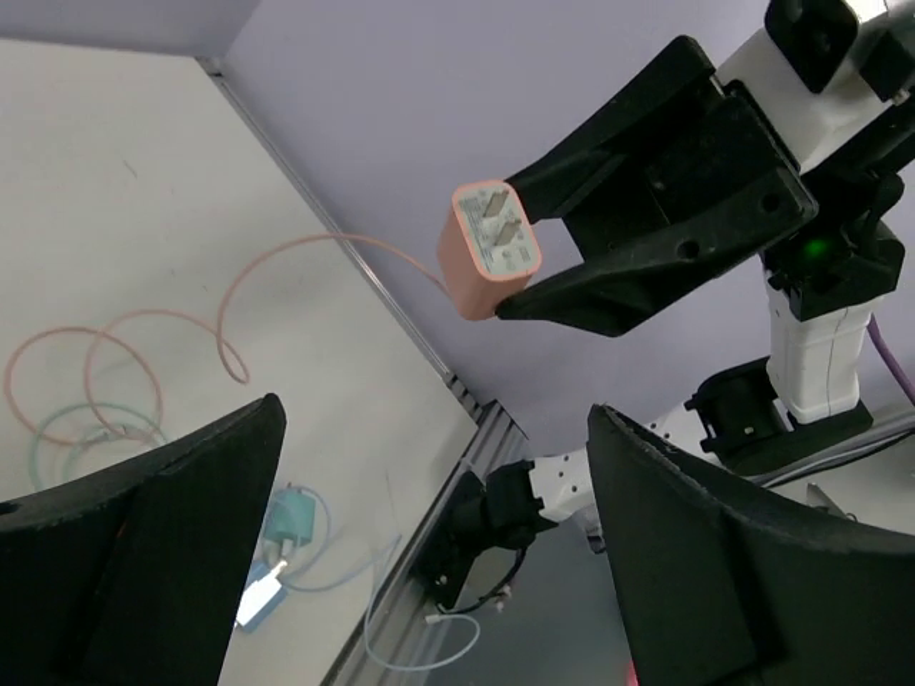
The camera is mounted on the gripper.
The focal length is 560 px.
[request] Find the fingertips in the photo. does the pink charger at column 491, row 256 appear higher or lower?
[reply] higher
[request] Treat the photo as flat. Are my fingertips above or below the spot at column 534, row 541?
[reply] above
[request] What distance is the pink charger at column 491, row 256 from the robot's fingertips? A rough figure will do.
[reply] 0.08 metres
